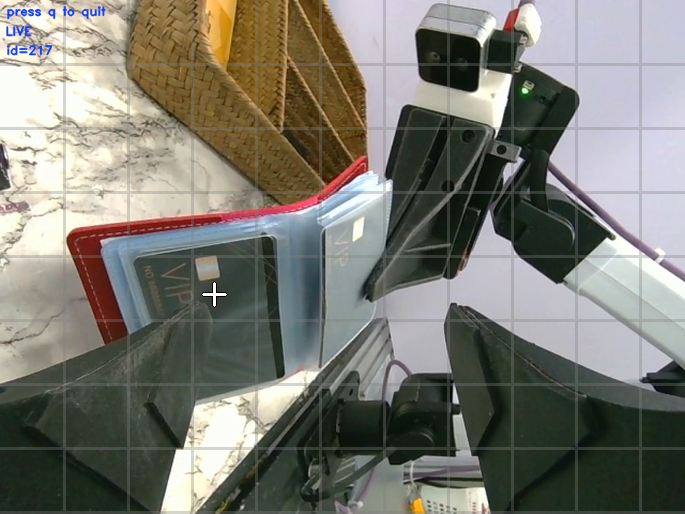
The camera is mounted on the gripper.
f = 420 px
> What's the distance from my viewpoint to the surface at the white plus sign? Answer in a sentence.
The image puts the surface at the white plus sign at a depth of 17.1 centimetres.
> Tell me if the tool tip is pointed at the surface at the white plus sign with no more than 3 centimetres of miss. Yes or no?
No
